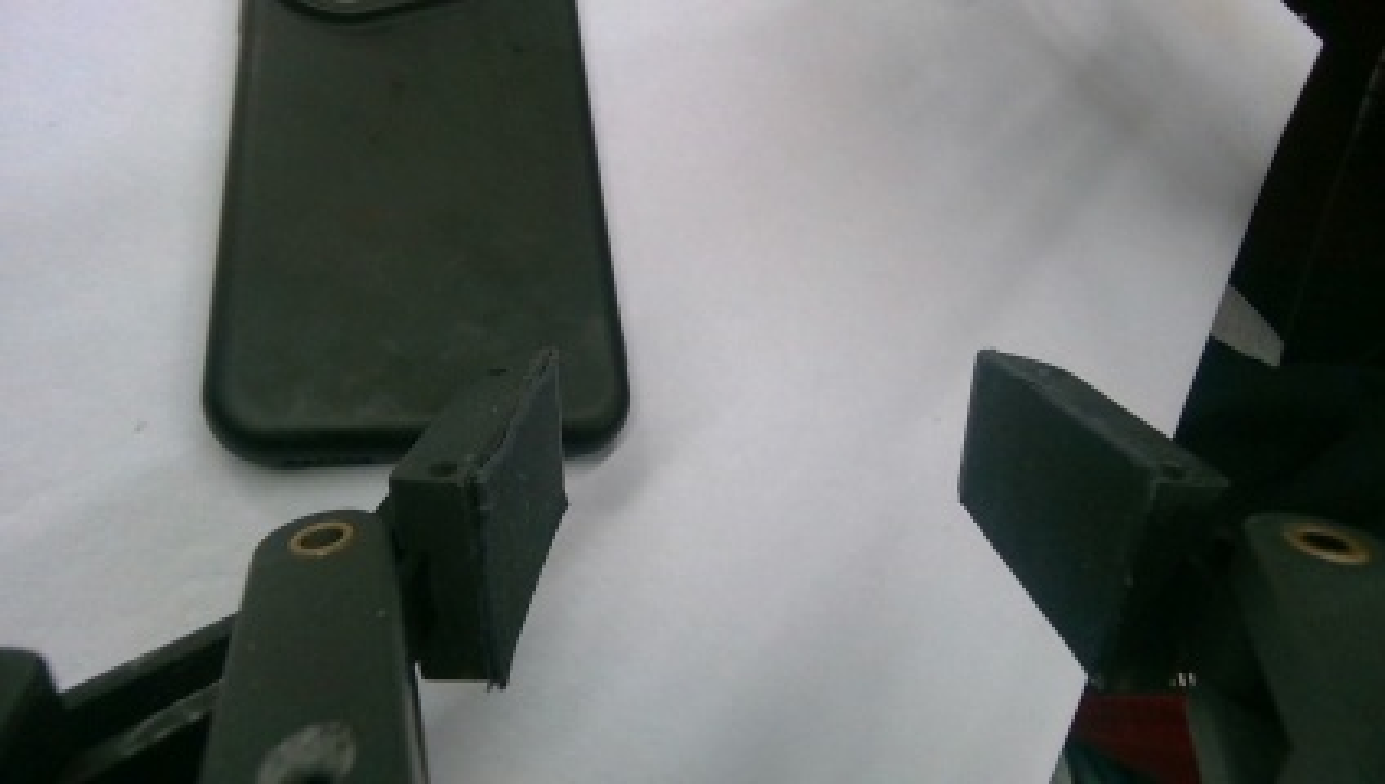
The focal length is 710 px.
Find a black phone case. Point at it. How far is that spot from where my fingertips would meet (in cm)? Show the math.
Where the fingertips would meet: pixel (755, 404), depth: about 11.2 cm
Black phone case: pixel (416, 256), depth: about 14.4 cm
Ahead = object depth - fingertip depth = 14.4 - 11.2 = 3.2 cm
Right of the fingertips: about -6.6 cm
Down from the fingertips: about -3.0 cm
Straight-line distance = sqrt(ahead^2 + right^2 + down^2) = sqrt(3.2^2 + (-6.6)^2 + (-3.0)^2) = 7.9 cm
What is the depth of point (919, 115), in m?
0.247
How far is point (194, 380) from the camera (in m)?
0.128
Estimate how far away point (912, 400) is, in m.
0.193
